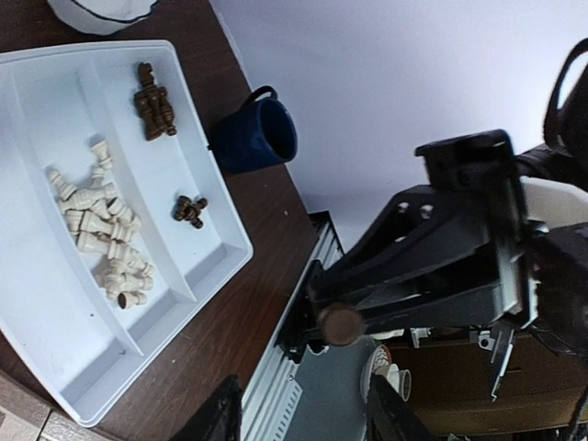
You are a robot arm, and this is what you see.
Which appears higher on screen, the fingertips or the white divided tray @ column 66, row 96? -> the white divided tray @ column 66, row 96
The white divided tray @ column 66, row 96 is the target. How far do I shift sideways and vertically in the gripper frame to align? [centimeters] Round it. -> 22 cm left / 11 cm up
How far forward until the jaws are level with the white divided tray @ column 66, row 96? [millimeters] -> ~175 mm
